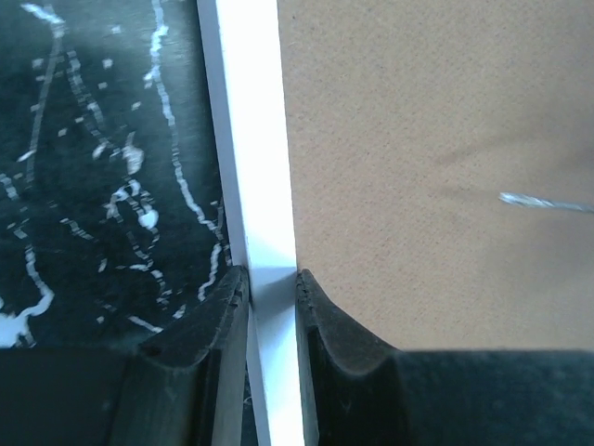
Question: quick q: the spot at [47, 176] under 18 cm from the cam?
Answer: yes

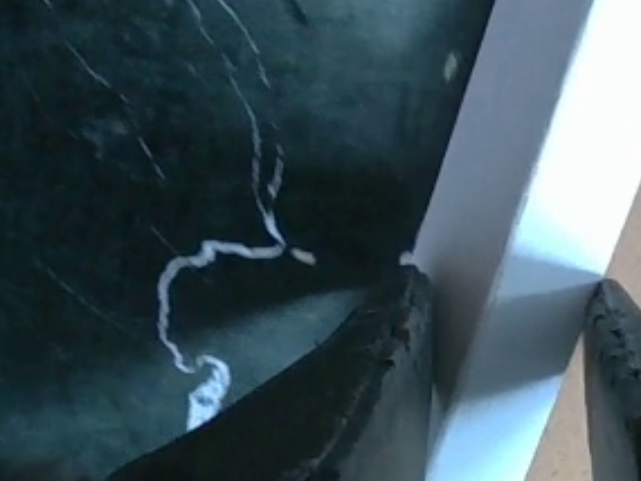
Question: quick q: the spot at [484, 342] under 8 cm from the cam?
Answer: no

